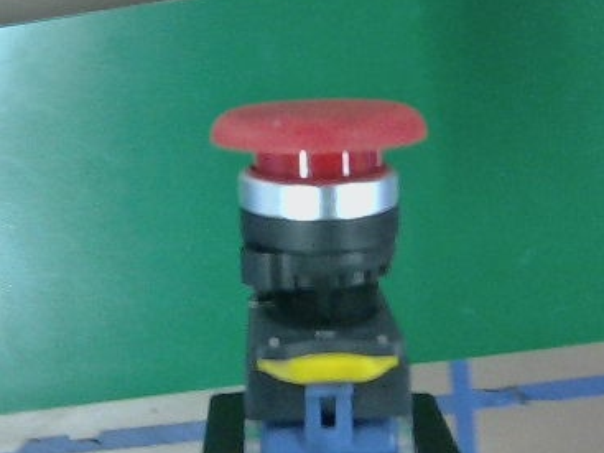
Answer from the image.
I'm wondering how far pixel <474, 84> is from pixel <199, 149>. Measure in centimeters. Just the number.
10.5
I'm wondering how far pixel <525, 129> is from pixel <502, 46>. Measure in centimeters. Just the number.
3.2
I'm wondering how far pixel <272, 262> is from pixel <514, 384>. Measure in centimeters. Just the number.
26.9
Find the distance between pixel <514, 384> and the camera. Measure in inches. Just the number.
14.9
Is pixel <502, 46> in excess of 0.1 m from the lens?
yes
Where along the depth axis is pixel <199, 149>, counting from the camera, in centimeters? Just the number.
28.7
